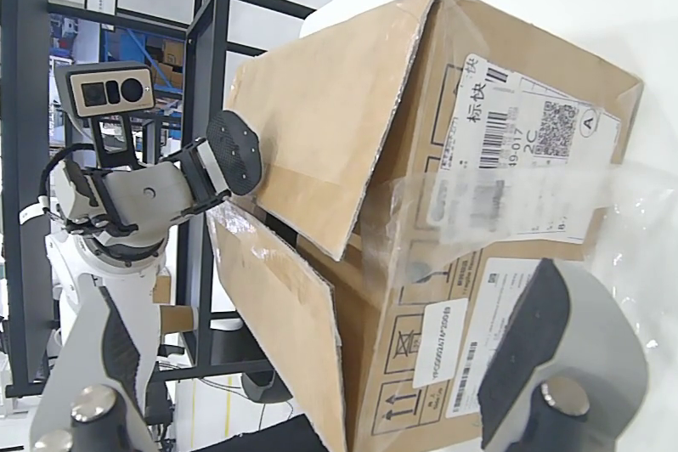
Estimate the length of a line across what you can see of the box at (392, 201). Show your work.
Actual size ≈ 23.9 cm
Endpoints: (298, 402), (485, 5)
Size in pixels = √((485 − 298)² + (402 − 5)²) = 439 px
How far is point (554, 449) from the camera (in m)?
0.07
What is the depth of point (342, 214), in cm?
19.8
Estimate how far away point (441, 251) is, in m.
0.21
